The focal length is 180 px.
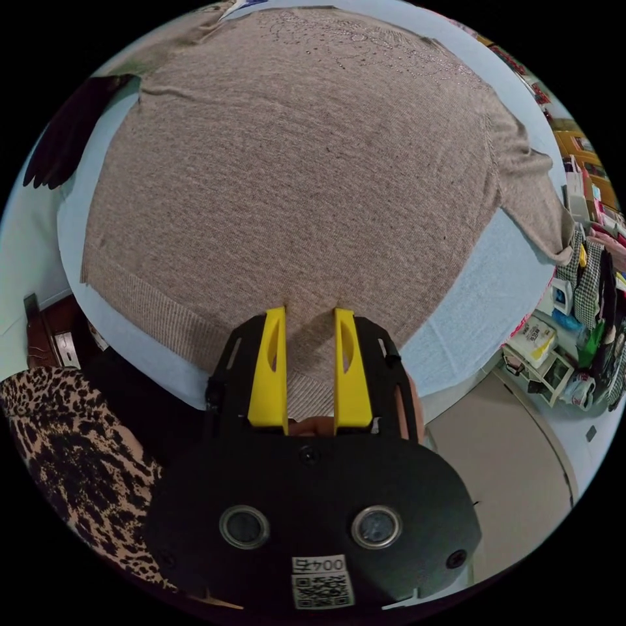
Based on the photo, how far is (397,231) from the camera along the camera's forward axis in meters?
0.13

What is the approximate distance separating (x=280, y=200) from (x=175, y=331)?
18.4 centimetres

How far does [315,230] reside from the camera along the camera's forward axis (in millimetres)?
135

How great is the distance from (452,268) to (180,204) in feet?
0.87

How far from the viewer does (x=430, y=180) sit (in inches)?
4.39

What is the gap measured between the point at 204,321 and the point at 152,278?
8.2 centimetres

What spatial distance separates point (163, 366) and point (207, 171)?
25.4 cm

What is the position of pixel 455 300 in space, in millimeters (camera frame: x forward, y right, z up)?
(157, 150, 17)

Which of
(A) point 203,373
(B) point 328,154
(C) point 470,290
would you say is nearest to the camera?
(B) point 328,154

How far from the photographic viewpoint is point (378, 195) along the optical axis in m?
0.12

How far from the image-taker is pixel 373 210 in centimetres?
12.7

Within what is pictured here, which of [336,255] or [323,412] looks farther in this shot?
[323,412]

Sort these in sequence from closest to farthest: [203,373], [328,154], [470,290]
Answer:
[328,154] < [470,290] < [203,373]

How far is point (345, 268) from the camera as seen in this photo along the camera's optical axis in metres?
0.15

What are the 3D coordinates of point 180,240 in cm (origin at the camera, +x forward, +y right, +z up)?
(13.7, -12.8, 7.2)

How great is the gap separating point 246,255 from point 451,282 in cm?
19.4

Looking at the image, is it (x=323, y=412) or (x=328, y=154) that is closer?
(x=328, y=154)

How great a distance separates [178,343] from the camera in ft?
0.61

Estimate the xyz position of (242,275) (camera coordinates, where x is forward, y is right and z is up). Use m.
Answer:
(0.151, -0.063, 0.037)

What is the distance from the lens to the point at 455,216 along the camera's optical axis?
0.400 feet

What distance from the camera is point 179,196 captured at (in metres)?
0.12

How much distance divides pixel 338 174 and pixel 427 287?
0.13 m
